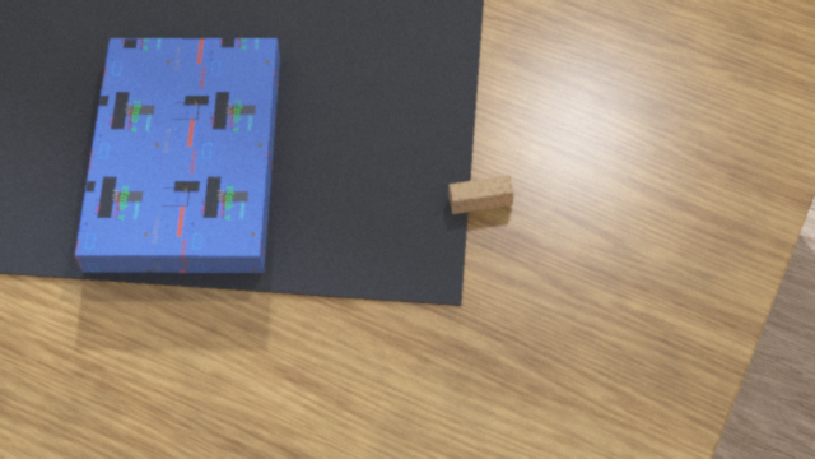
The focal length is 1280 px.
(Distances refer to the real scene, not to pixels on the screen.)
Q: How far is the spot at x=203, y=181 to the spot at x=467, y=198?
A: 226 mm
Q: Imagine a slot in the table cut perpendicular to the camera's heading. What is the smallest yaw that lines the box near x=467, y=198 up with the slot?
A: 10°
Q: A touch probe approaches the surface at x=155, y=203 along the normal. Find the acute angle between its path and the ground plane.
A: 90°
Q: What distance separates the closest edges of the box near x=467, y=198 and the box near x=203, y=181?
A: 156 mm
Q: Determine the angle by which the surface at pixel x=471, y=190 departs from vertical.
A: 89°
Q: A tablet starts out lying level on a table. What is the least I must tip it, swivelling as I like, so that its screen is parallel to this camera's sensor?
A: 30°
